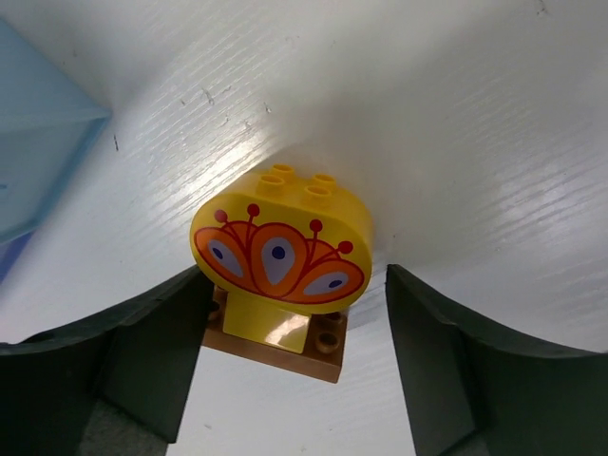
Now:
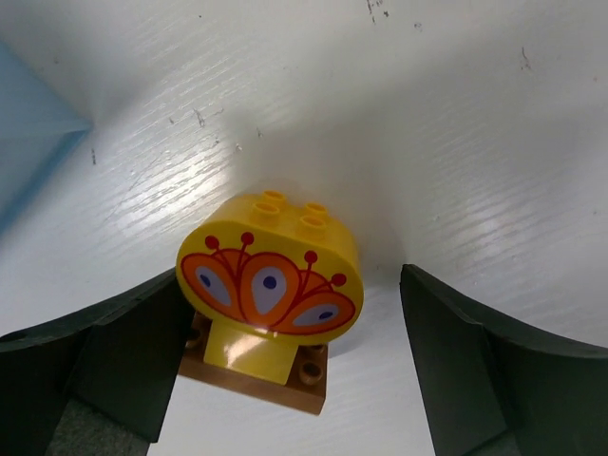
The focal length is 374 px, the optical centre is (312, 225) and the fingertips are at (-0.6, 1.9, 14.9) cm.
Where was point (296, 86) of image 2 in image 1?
[300, 58]
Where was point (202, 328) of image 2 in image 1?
[221, 300]
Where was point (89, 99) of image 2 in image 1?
[107, 87]
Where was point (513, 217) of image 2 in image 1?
[536, 177]
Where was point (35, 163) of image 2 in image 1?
[64, 152]
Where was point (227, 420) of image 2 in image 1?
[256, 387]
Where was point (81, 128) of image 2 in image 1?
[101, 116]
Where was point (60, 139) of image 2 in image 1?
[85, 127]
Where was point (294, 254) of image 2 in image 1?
[300, 224]
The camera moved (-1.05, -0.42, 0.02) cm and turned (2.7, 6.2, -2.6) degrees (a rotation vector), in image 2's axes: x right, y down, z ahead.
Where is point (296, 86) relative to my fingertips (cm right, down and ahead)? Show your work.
In image 1: (300, 58)
Lens distortion: small
Without the rotation = (300, 58) rotated by (-2.7, -6.2, 2.6) degrees = (267, 76)
Disparity in x = 267 - 296 = -29 px
Pixels from centre = 267 - 312 = -45 px
Depth = (focal length * move right - pixels from centre * move ahead) / disparity = (374 * (-1.05) - (-45) * 0.02) / (-29) = (-392.7 - (-0.9)) / (-29) = -391.8 / (-29) = 13.5 cm
Right of the camera = (x - centre x) * depth / focal length = (296 - 312) * 13.5 / 374 = -0.6 cm
Down from the camera = (y - centre y) * depth / focal length = (86 - 225) * 13.5 / 374 = -5.0 cm
From the fingertips = (right, down, depth) - fingertips = (-0.6, -5.0, 13.5) - (-0.6, 1.9, 14.9) = (0.0, -6.9, -1.4) cm
Would closing now pinch that exact spot? no
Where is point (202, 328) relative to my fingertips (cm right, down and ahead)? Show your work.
In image 1: (221, 300)
Lens distortion: small
Without the rotation = (221, 300) rotated by (-2.7, -6.2, 2.6) degrees = (172, 316)
Disparity in x = 172 - 202 = -30 px
Pixels from centre = 172 - 312 = -140 px
Depth = (focal length * move right - pixels from centre * move ahead) / disparity = (374 * (-1.05) - (-140) * 0.02) / (-30) = (-392.7 - (-2.8)) / (-30) = -389.9 / (-30) = 13.0 cm
Right of the camera = (x - centre x) * depth / focal length = (202 - 312) * 13.0 / 374 = -3.8 cm
Down from the camera = (y - centre y) * depth / focal length = (328 - 225) * 13.0 / 374 = 3.6 cm
From the fingertips = (right, down, depth) - fingertips = (-3.8, 3.6, 13.0) - (-0.6, 1.9, 14.9) = (-3.2, 1.7, -1.9) cm
Would closing now pinch that exact spot? maybe
